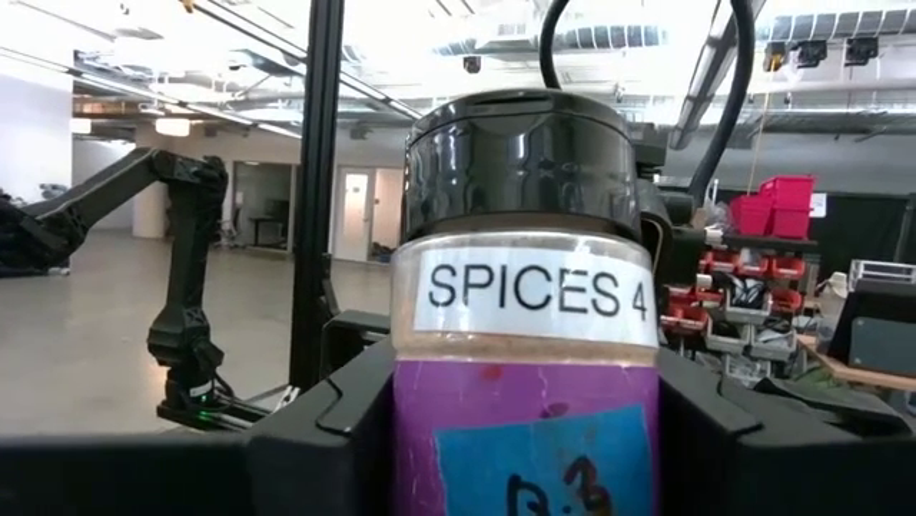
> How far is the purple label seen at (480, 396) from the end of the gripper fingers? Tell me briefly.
That's about 4.9 cm.
